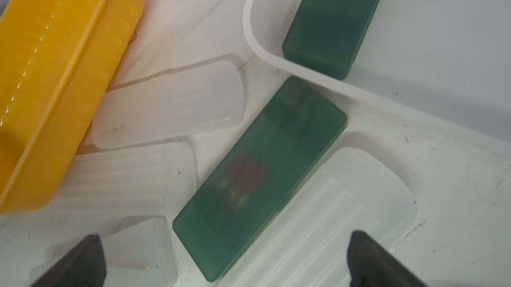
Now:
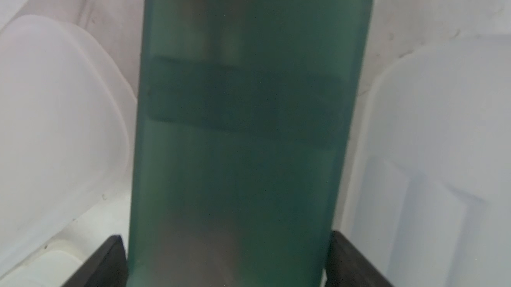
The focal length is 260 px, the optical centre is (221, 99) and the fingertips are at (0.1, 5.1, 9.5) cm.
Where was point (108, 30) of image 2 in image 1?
[247, 78]
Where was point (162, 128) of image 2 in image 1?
[266, 119]
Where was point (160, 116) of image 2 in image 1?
[267, 115]
